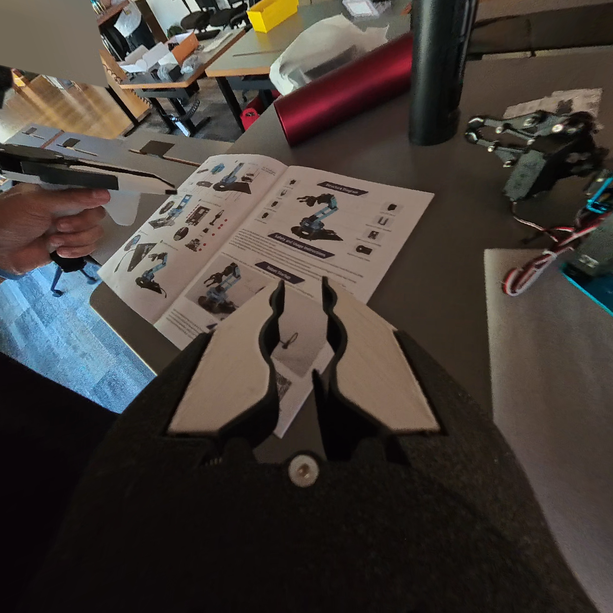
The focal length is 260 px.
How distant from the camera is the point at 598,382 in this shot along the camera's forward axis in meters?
0.162

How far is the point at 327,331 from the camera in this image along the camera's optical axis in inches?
9.45

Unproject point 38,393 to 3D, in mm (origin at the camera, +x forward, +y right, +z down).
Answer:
(209, -218, 71)

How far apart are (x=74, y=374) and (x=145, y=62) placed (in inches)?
98.21

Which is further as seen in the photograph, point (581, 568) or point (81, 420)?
point (81, 420)

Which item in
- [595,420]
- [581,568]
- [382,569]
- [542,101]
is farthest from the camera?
[542,101]

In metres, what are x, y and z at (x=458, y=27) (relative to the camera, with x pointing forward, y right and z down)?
(0.227, 0.134, -0.247)

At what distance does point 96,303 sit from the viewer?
36.4 cm

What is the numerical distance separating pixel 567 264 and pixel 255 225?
30.0 centimetres

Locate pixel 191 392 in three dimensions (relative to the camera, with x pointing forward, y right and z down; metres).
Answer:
(0.072, -0.032, 0.024)

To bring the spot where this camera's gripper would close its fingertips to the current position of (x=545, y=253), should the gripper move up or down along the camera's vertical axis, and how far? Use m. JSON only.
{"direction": "up", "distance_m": 0.026}

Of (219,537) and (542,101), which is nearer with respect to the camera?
(219,537)

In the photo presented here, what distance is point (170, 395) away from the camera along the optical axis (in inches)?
2.81

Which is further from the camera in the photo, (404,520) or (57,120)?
(57,120)

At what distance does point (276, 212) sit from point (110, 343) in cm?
207.9

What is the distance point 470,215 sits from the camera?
9.85 inches

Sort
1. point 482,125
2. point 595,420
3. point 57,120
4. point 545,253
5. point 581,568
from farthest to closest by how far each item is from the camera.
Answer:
point 57,120 → point 482,125 → point 545,253 → point 595,420 → point 581,568

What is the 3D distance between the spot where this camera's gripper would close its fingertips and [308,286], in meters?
0.117

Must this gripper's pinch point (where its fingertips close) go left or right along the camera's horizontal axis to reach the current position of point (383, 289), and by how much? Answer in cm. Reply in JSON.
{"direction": "right", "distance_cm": 7.3}

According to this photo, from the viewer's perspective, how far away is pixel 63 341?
6.587 feet

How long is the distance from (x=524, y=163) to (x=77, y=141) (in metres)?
3.109

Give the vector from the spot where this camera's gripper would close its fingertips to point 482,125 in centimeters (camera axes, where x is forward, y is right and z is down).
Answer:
(9.8, 17.2, -16.1)

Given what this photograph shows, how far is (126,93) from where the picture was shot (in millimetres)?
4390

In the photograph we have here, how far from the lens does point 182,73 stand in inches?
81.46

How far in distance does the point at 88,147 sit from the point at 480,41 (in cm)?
266.9

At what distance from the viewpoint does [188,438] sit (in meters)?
0.062

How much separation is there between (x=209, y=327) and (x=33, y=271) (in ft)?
12.047
